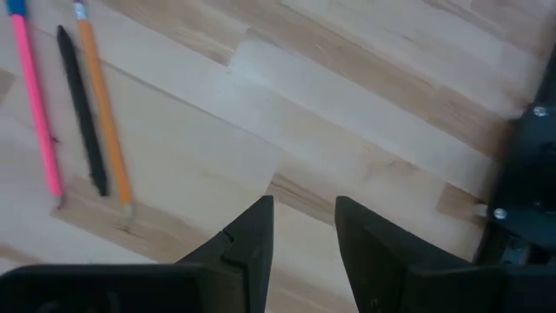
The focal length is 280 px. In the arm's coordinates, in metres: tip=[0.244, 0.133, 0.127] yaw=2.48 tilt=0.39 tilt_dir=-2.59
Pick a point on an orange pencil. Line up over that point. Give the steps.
Orange pencil: at (85, 29)
Where the gripper would land: (267, 179)
Offset right in the image ≈ -0.154 m
Offset up in the image ≈ 0.128 m
Image right, in the arm's axes = (cos(yaw), sin(yaw)) = (cos(2.48), sin(2.48)) = (-0.789, 0.614)
Image up, in the arm's axes = (-sin(yaw), cos(yaw)) = (-0.614, -0.789)
Move = offset right × image right + offset up × image up = -0.154 × (-0.789, 0.614) + 0.128 × (-0.614, -0.789) = (0.043, -0.196) m
Target = tip + move = (0.244, 0.133) + (0.043, -0.196) = (0.287, -0.063) m
Length of the move = √(0.043² + (-0.196)²) = 0.201 m
Lined up before moving (within 0.02 m)? 0.201 ≥ 0.02, so no
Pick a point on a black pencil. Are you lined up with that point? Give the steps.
Black pencil: at (64, 40)
Where the gripper would land: (267, 179)
Offset right in the image ≈ -0.170 m
Offset up in the image ≈ 0.117 m
Image right, in the arm's axes = (cos(yaw), sin(yaw)) = (cos(2.48), sin(2.48)) = (-0.789, 0.614)
Image up, in the arm's axes = (-sin(yaw), cos(yaw)) = (-0.614, -0.789)
Move = offset right × image right + offset up × image up = -0.170 × (-0.789, 0.614) + 0.117 × (-0.614, -0.789) = (0.062, -0.197) m
Target = tip + move = (0.244, 0.133) + (0.062, -0.197) = (0.306, -0.064) m
Length of the move = √(0.062² + (-0.197)²) = 0.207 m
Lined up (within 0.02 m)? 0.207 ≥ 0.02, so no
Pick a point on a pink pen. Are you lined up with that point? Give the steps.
Pink pen: at (49, 161)
Where the gripper would land: (267, 179)
Offset right in the image ≈ -0.179 m
Offset up in the image ≈ 0.017 m
Image right, in the arm's axes = (cos(yaw), sin(yaw)) = (cos(2.48), sin(2.48)) = (-0.789, 0.614)
Image up, in the arm's axes = (-sin(yaw), cos(yaw)) = (-0.614, -0.789)
Move = offset right × image right + offset up × image up = -0.179 × (-0.789, 0.614) + 0.017 × (-0.614, -0.789) = (0.131, -0.123) m
Target = tip + move = (0.244, 0.133) + (0.131, -0.123) = (0.375, 0.010) m
Length of the move = √(0.131² + (-0.123)²) = 0.180 m
Lined up (within 0.02 m)? 0.180 ≥ 0.02, so no
